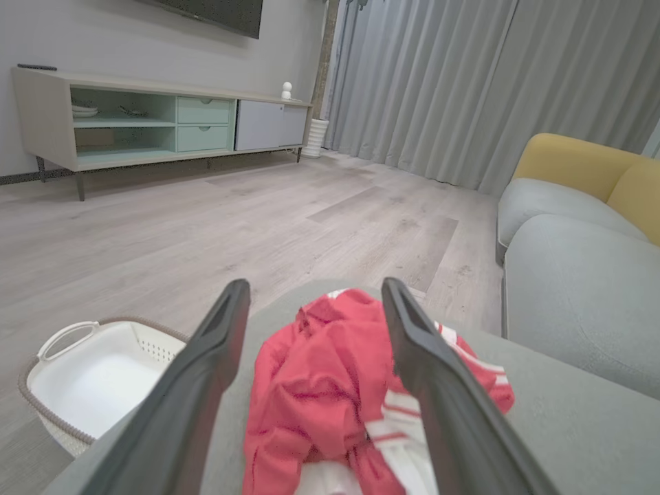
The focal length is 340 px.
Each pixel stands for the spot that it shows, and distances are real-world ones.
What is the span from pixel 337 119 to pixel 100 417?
3.85 metres

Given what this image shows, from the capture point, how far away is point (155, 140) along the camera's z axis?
181.9 centimetres

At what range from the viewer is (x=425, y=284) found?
1.40 meters

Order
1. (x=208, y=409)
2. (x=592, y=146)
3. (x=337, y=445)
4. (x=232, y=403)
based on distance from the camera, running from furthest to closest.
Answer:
(x=592, y=146) → (x=232, y=403) → (x=337, y=445) → (x=208, y=409)

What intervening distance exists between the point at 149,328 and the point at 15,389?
0.986 feet

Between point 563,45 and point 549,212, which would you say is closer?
point 549,212

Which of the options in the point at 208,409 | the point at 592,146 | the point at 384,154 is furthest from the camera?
the point at 384,154

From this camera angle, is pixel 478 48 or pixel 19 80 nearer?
pixel 19 80

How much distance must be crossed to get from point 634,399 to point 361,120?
3.76 m

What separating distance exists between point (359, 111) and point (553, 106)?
1.83 metres

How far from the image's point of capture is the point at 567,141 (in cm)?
244.7

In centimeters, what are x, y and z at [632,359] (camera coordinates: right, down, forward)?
(50.9, 18.8, 56.1)

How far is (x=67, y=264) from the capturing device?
1020mm

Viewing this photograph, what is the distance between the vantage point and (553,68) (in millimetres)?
3013

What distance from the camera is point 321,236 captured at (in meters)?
1.64

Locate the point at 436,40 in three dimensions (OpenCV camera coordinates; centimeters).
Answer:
(101.4, -198.7, 331.1)

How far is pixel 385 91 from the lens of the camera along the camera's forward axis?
363.5 centimetres

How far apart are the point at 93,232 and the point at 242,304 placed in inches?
56.68

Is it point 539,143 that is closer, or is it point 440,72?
point 539,143

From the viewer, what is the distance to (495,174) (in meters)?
3.43

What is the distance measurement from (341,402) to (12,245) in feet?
4.42

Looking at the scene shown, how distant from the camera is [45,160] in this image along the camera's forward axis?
5.052ft

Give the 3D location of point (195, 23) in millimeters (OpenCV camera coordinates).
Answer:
(-820, -1369, 2035)
